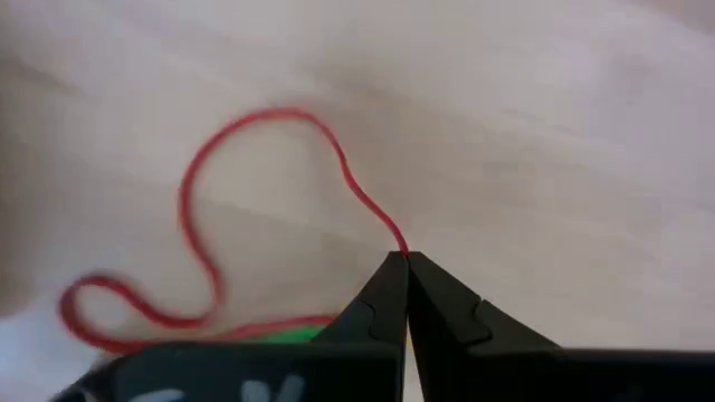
Question: What distance is point [498, 232] from the camera at?
[a] 12.9 cm
[b] 19.4 cm
Answer: a

Question: what depth is point [266, 314] at
[a] 4.2 cm
[b] 23.2 cm
[c] 13.1 cm
[d] 7.4 cm
Answer: c

Question: How far does the camera sit from point [694, 265]?
[a] 21.5 cm
[b] 13.8 cm
[c] 8.9 cm
Answer: b

Question: In the actual world, point [294, 267] is how far from point [325, 243]?
[a] 2.5 cm
[b] 4.5 cm
[c] 1.4 cm
Answer: c

